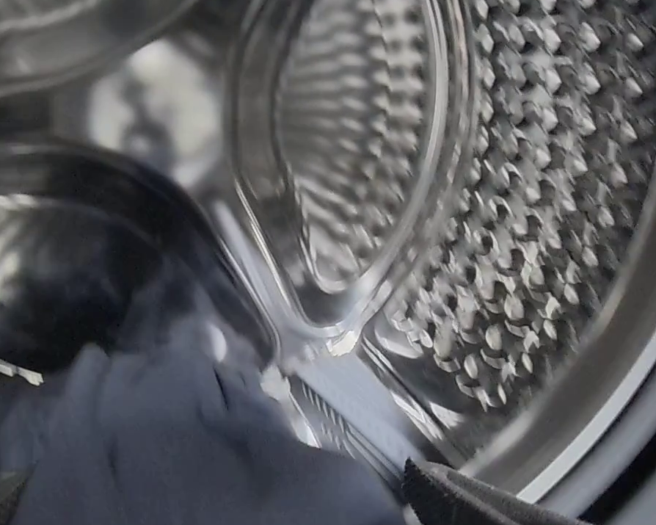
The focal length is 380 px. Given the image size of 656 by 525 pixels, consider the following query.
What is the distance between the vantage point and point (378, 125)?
11.90 inches

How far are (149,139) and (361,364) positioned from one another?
0.24 m

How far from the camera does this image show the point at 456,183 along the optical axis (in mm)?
302

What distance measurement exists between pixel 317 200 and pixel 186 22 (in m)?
0.15

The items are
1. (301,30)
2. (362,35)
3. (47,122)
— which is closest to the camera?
(47,122)

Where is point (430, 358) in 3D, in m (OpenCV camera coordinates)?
(0.080, 0.072, 0.294)

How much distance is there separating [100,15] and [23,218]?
0.14m

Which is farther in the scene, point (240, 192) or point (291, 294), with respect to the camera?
point (291, 294)

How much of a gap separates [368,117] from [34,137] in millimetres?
238

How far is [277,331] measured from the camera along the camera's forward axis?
314 millimetres

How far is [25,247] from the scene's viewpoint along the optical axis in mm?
194

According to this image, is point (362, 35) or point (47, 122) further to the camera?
point (362, 35)

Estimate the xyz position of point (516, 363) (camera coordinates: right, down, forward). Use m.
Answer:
(0.128, 0.065, 0.248)

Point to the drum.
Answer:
[101,6]

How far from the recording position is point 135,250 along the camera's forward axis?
0.23 m

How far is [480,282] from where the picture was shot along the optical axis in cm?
27.9

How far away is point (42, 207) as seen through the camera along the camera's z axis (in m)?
0.19

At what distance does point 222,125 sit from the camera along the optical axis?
0.22m
